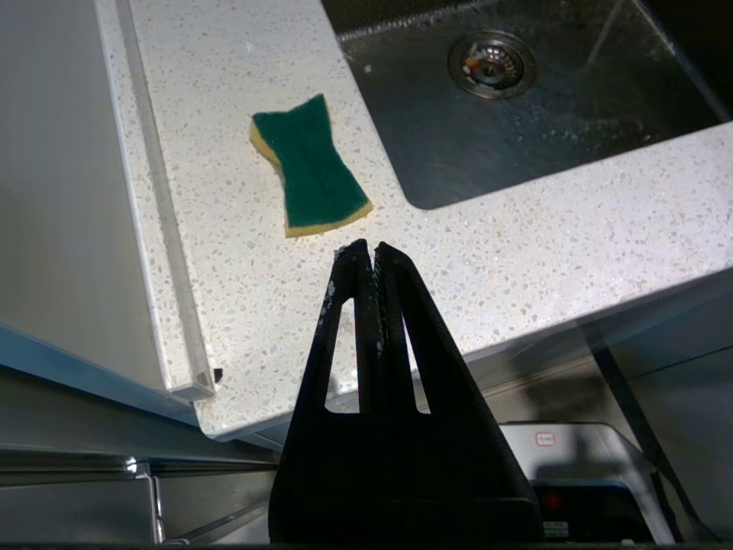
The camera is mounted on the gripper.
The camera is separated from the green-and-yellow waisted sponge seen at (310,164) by 32.6 cm.
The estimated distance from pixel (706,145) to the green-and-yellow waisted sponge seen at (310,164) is 25.9 cm.
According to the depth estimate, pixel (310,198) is 31.5 cm from the camera.
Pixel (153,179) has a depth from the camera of 29.7 cm.
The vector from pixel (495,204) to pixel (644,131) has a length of 38.1 cm.
